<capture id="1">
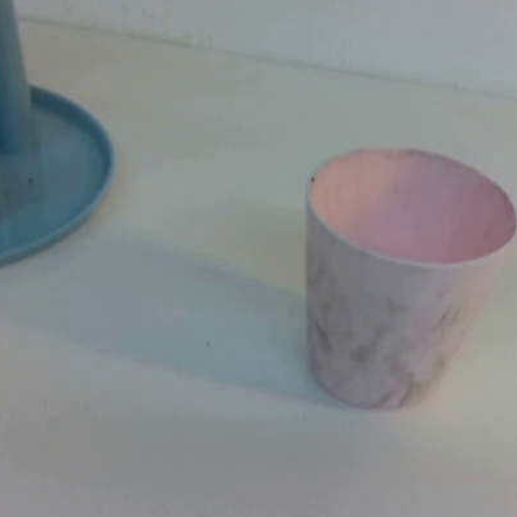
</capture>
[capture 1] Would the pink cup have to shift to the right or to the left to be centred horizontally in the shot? left
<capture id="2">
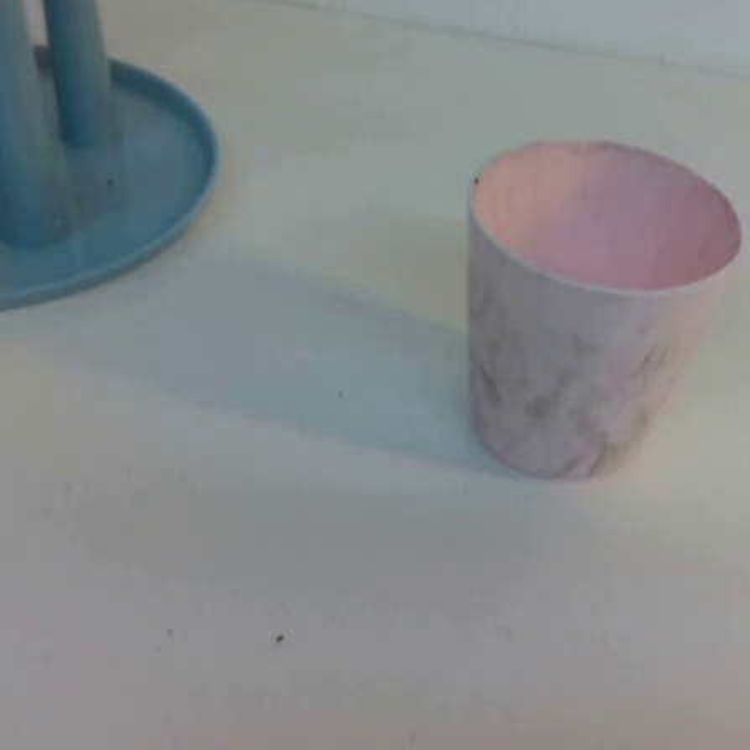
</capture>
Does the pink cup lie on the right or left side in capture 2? right
